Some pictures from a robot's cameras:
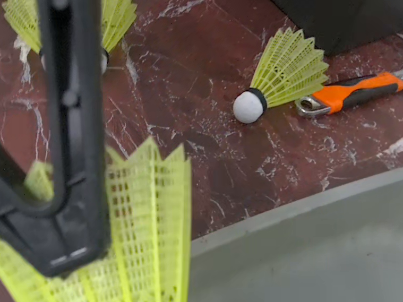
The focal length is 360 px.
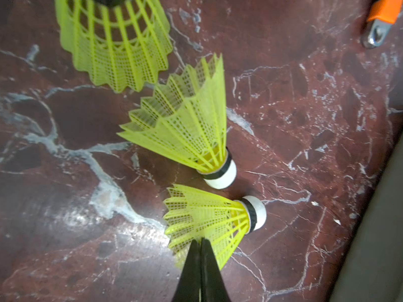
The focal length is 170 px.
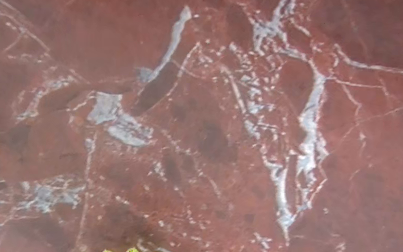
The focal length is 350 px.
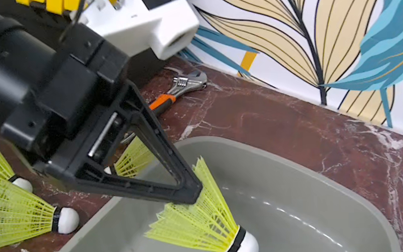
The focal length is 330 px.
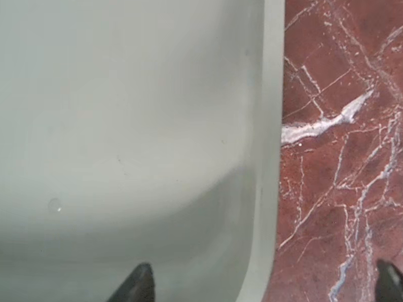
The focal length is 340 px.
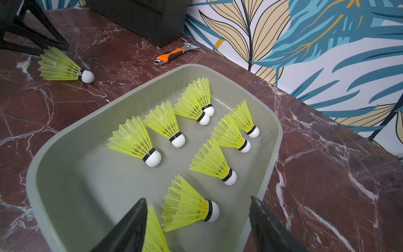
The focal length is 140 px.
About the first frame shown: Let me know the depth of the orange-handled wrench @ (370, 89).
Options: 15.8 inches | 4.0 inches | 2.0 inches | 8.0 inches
15.8 inches
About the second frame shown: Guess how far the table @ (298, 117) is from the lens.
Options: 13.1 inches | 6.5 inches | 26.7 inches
6.5 inches
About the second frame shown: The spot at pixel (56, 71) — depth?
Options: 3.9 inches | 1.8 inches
3.9 inches
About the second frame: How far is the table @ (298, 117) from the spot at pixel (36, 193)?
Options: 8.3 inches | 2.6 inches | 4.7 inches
8.3 inches
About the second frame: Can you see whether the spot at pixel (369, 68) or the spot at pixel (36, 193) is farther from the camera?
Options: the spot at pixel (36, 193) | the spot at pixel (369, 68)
the spot at pixel (369, 68)
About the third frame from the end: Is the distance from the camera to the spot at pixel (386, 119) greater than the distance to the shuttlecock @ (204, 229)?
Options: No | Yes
Yes
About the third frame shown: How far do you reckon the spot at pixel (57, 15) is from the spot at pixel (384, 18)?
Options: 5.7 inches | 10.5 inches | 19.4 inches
5.7 inches
